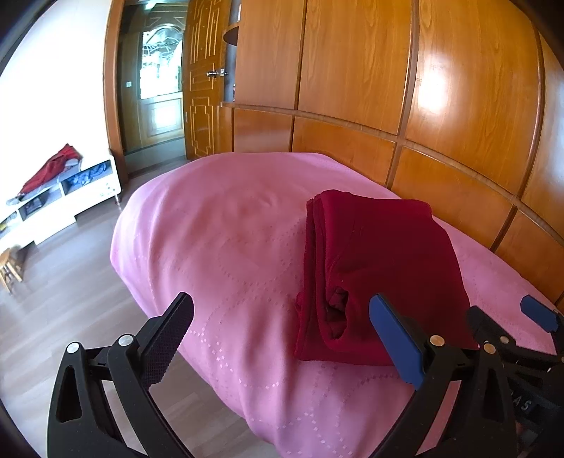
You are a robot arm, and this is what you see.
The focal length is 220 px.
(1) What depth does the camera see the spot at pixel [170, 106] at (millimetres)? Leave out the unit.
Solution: 2411
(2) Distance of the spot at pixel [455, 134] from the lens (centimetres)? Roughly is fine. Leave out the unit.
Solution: 38
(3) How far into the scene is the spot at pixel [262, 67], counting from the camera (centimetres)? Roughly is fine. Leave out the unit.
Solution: 69
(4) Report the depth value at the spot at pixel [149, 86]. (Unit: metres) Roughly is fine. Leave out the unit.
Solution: 2.02
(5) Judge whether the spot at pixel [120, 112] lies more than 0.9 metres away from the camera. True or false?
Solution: true
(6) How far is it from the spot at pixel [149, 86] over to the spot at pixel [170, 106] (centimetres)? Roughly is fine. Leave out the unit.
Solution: 47
